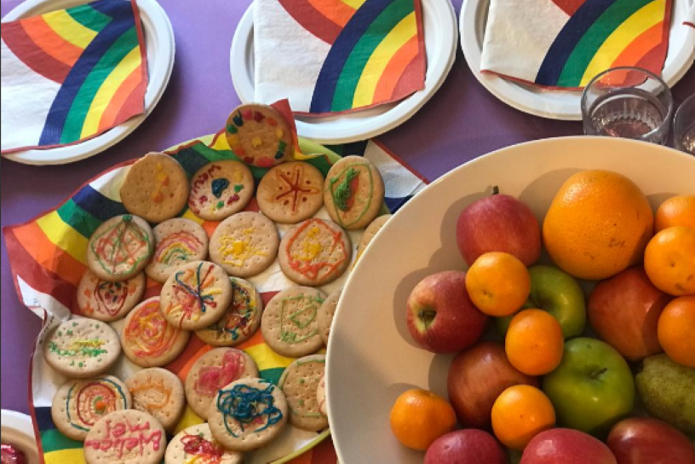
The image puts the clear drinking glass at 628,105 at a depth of 971 mm.
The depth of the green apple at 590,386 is 700 mm.
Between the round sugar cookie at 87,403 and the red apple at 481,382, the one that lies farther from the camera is the round sugar cookie.
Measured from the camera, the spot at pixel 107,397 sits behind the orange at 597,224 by 249 mm.
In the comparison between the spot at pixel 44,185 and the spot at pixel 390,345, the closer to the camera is the spot at pixel 390,345.
